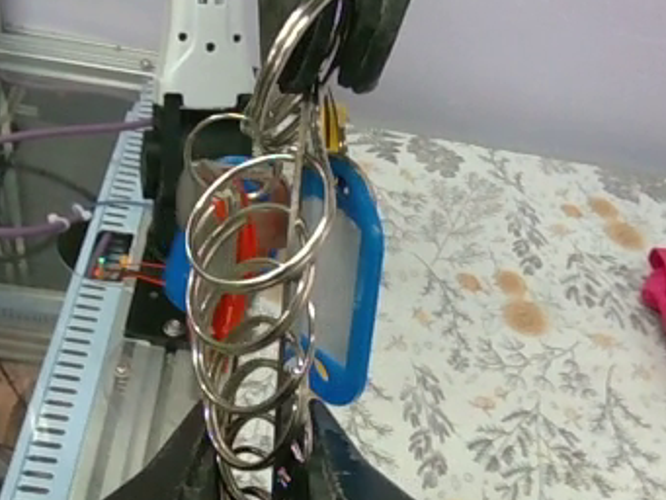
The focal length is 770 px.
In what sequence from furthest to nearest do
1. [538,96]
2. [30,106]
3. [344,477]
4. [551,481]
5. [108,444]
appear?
[538,96]
[30,106]
[551,481]
[108,444]
[344,477]

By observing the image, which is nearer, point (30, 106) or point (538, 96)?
point (30, 106)

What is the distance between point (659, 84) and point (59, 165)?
62.7 centimetres

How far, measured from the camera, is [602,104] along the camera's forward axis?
0.88 m

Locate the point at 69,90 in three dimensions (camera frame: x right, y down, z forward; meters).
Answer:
(-0.263, -0.158, 0.757)

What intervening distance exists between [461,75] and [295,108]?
0.77 meters

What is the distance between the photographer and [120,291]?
1.870ft

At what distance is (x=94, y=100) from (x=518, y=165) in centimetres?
43.3

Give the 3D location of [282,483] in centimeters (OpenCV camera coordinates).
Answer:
(-0.8, 3.5, 11.1)

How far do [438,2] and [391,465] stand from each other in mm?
488

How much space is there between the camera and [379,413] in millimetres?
541

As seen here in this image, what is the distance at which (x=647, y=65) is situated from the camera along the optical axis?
2.776 feet

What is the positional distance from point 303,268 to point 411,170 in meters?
0.67

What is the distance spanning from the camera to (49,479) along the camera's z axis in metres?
0.45

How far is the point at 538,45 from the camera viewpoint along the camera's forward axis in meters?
0.83

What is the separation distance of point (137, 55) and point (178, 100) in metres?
0.36

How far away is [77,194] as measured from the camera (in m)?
0.64

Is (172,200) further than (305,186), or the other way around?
(172,200)

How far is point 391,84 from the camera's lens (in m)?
0.86

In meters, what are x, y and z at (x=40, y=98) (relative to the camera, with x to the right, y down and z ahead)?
(-0.286, -0.148, 0.737)

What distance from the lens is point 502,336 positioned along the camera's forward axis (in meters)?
0.62

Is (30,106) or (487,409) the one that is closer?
(487,409)

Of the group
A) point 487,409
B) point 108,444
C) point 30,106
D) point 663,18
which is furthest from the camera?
point 663,18
